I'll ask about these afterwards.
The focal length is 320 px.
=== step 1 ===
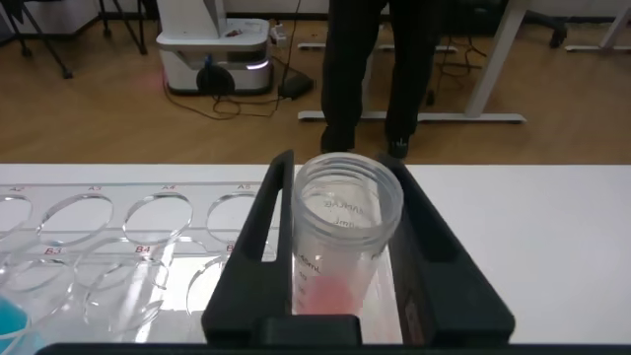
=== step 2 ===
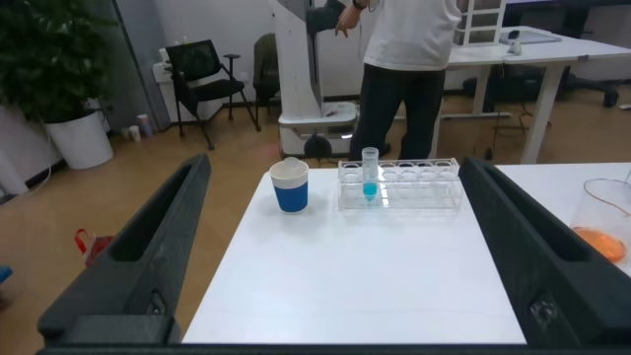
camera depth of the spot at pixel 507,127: 2.55 meters.
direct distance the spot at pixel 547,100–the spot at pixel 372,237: 1.76 meters.
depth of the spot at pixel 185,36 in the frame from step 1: 1.63 meters.
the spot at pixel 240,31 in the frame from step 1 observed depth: 1.73 meters.
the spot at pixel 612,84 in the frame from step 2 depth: 3.20 meters.
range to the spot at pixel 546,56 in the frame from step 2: 1.57 meters.
